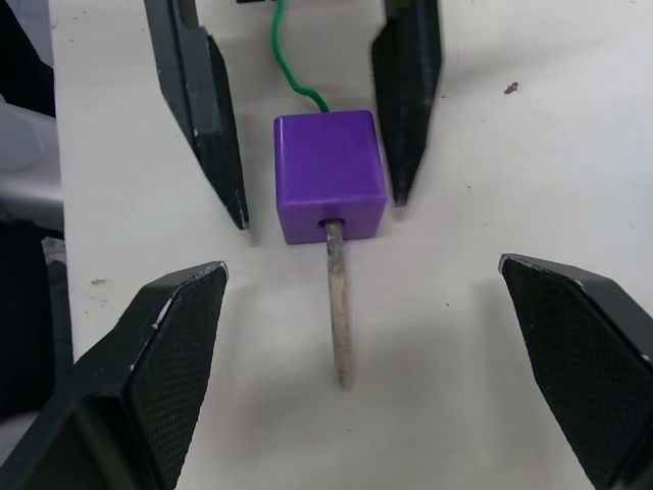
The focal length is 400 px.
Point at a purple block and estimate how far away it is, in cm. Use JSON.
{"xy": [330, 173], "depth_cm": 10.5}
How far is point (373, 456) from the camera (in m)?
0.10
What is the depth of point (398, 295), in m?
0.12
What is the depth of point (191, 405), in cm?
7.6
